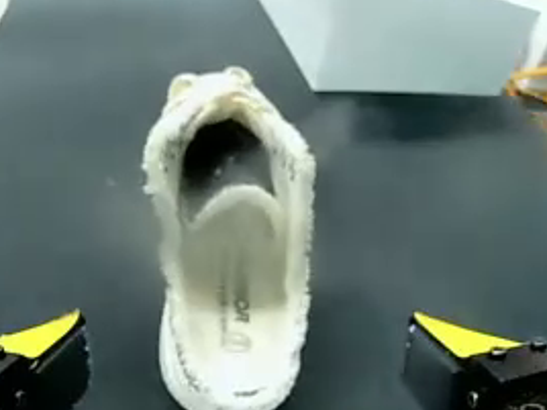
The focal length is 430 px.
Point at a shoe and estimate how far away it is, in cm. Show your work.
Pixel: (229, 168)
Edges: (161, 251), (309, 239)
Size in pixels = sqrt((309 - 161)^2 + (251 - 239)^2) = 148 px
True size: about 7.7 cm
Distance = focal length * true size / size in pixels = 430 * 7.7 / 148 = 22.4 cm
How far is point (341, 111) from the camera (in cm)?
43.1
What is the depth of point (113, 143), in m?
0.35
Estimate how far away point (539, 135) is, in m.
0.48
